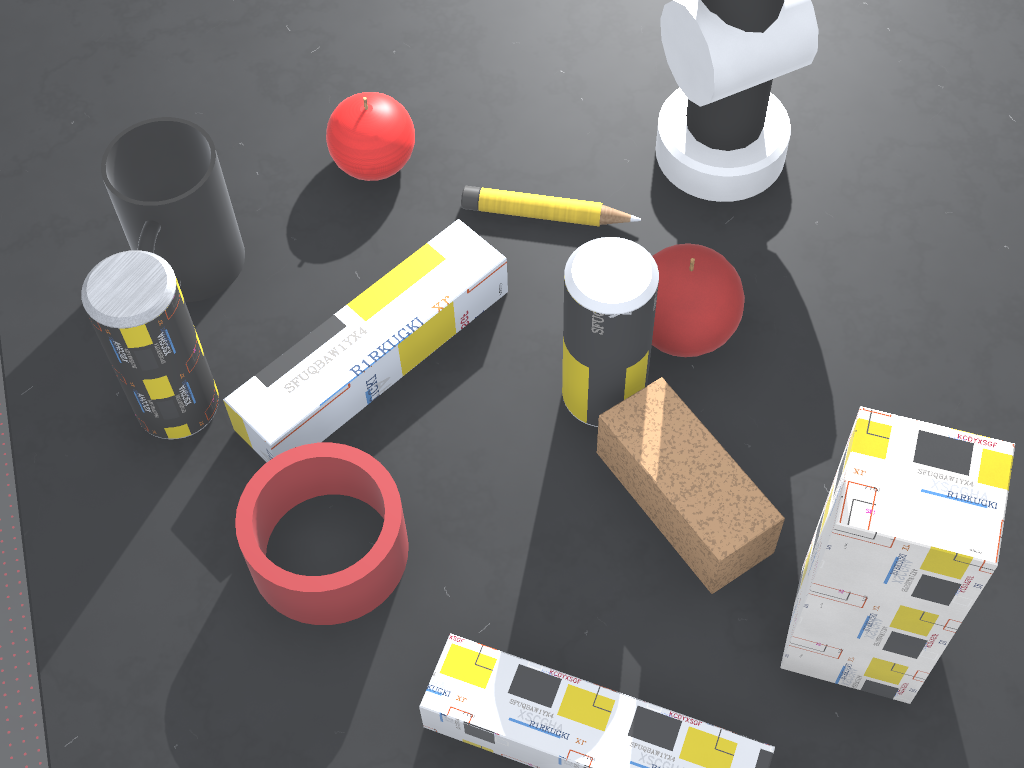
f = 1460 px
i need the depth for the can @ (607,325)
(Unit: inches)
Approx. 32.0 in.
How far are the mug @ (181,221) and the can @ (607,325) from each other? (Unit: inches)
Approx. 11.1 in.
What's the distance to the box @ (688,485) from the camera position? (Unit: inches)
Approx. 33.0 in.
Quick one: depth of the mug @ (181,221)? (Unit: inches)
Approx. 35.5 in.
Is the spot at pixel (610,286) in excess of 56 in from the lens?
No.
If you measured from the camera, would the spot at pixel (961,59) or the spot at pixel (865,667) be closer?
The spot at pixel (865,667).
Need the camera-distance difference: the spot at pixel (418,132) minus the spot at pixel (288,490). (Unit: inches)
Approx. 6.8 in.
